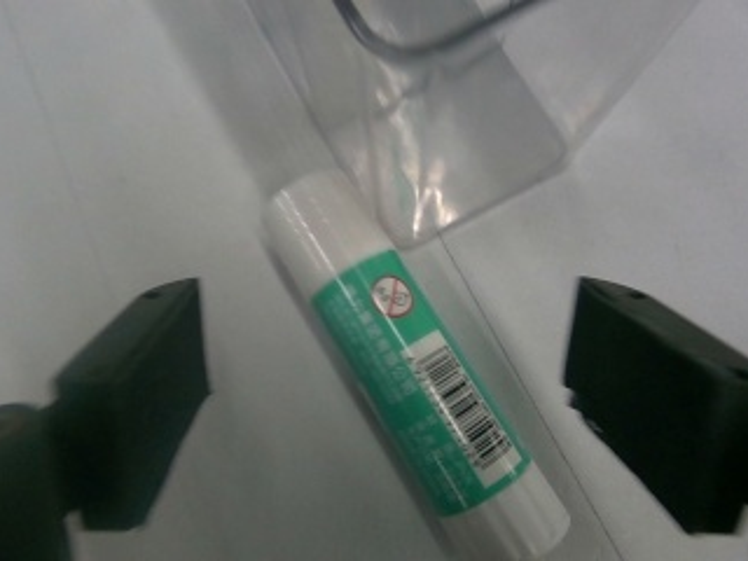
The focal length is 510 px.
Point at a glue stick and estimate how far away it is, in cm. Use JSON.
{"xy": [501, 510], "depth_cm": 10.6}
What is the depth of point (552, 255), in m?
0.14
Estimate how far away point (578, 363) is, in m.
0.09
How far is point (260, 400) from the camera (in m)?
0.14
